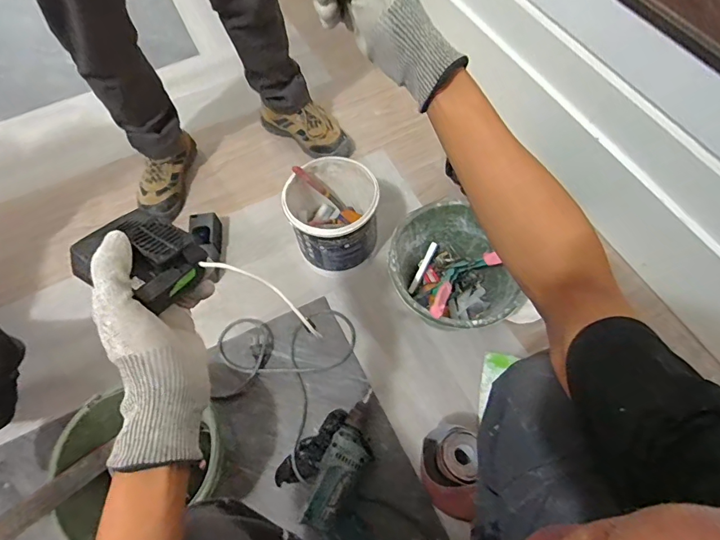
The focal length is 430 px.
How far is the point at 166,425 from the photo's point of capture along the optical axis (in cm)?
30.8

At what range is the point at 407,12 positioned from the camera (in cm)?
37.5

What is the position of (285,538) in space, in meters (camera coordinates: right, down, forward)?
(-0.072, 0.258, 0.412)

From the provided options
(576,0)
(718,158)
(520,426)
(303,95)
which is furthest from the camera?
(303,95)

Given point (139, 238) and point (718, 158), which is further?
point (718, 158)

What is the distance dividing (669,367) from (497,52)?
970 mm

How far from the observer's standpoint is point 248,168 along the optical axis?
3.804 feet

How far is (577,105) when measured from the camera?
90.4 centimetres

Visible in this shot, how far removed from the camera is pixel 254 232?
1027 millimetres

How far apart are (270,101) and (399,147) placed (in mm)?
348

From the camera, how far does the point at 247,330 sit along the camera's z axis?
90.6 cm

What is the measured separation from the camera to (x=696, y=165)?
73.0cm

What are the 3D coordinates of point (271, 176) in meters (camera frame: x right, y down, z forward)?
(-0.240, -0.255, 1.164)

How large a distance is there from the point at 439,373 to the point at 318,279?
0.335 metres

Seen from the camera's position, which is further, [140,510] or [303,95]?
[303,95]

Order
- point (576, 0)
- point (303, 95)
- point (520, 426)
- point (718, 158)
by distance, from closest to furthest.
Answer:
point (520, 426), point (718, 158), point (576, 0), point (303, 95)

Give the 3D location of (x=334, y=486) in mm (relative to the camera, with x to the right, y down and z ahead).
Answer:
(-43, 367, 724)

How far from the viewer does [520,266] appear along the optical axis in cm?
44.2

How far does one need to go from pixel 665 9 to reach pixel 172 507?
35.79 inches

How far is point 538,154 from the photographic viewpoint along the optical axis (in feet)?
3.399

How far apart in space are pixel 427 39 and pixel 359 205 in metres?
0.629

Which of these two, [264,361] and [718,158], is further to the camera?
[264,361]

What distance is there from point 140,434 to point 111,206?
952 millimetres
